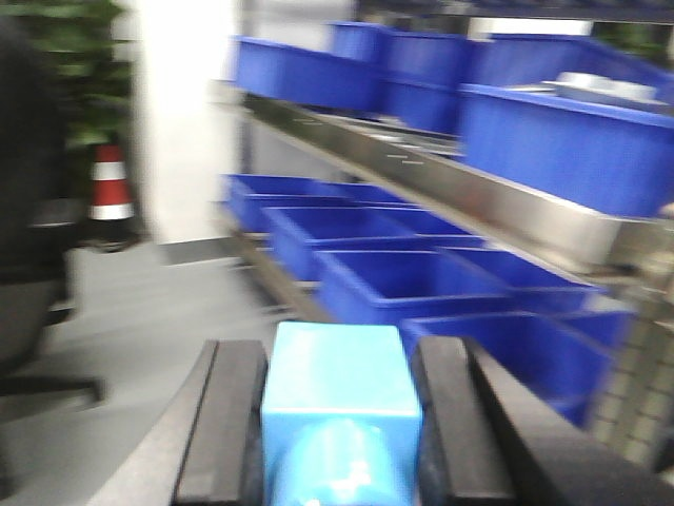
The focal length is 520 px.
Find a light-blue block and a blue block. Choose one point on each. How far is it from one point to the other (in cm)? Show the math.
Light-blue block: pixel (340, 403), depth ≈ 9.4 cm
Blue block: pixel (384, 273), depth ≈ 179.1 cm
Gap in the image plane ≈ 19.3 cm
Depth gap = 179.1 − 9.4 = 169.7 cm
Distance = √(gap in the image plane² + depth gap²) = √(19.3² + 169.7²) = 170.8 cm
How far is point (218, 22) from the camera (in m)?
2.197
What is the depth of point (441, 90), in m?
1.557
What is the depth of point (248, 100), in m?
2.044
